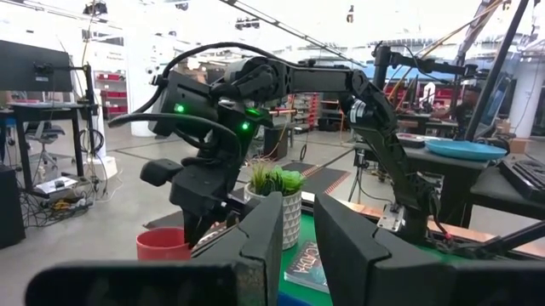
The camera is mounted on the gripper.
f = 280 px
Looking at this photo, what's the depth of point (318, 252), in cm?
76 centimetres
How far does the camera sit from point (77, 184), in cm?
335 centimetres
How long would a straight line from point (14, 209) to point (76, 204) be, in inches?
31 inches
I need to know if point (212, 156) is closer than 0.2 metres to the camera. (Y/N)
N
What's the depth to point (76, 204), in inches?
125 inches
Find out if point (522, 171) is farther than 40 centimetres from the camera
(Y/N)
Y
